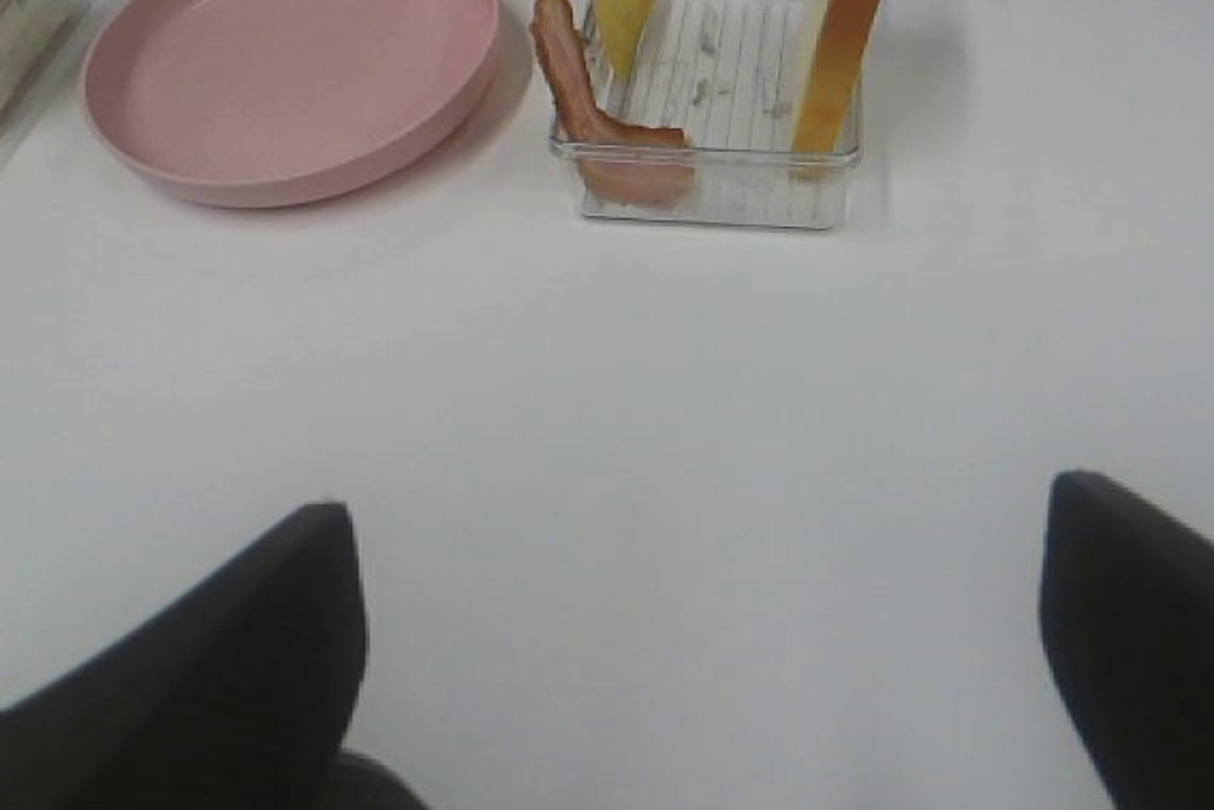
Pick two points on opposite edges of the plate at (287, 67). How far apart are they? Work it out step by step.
True span ≈ 19.8 cm
Opposite edges: (85, 107), (496, 25)
Span in the image = √((496 - 85)² + (107 - 25)²) = 419 px
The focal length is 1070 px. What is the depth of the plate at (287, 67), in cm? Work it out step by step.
Distance = focal length × true span / span in the image = 1070 × 19.8 / 419 = 50.6 cm
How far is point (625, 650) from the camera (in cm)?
35.9
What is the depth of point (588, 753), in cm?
33.9
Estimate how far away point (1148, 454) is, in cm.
39.7
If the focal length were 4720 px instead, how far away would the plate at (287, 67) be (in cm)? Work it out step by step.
Distance = focal length × true span / span in the image = 4720 × 19.8 / 419 = 223.0 cm
